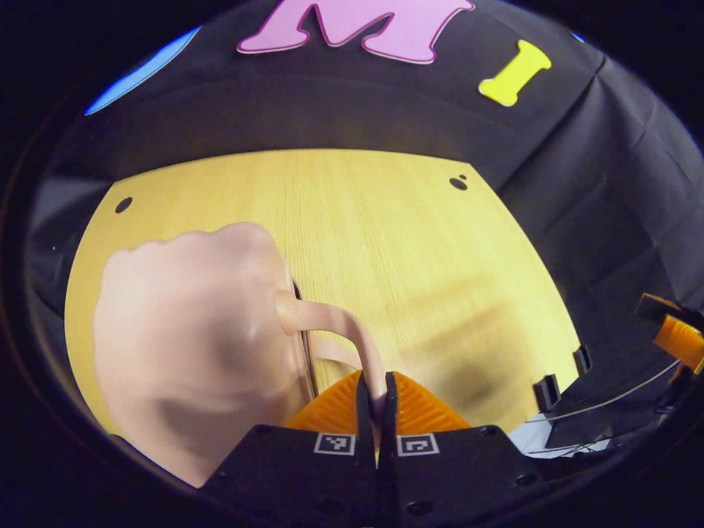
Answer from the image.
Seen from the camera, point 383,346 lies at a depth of 30.1 cm.
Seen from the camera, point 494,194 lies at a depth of 58.2 cm.
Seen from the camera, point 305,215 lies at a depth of 41.9 cm.
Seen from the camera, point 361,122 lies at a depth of 45.0 cm.
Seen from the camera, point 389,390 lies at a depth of 10.8 cm.
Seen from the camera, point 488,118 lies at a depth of 43.5 cm.
